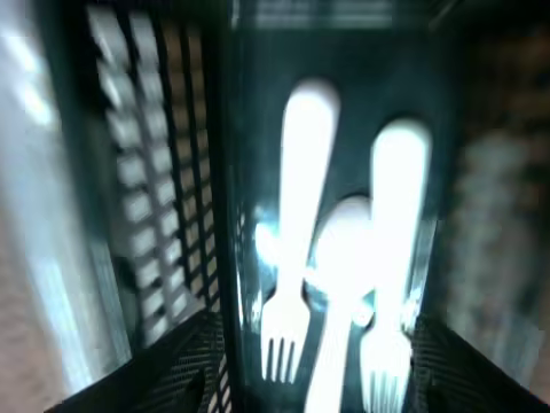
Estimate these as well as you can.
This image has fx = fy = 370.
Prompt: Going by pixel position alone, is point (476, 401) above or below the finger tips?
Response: below

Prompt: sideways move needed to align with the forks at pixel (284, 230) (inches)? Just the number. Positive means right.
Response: -0.6

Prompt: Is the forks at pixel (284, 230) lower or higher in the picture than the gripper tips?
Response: higher

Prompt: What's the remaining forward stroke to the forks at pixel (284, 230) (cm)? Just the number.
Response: 9.3

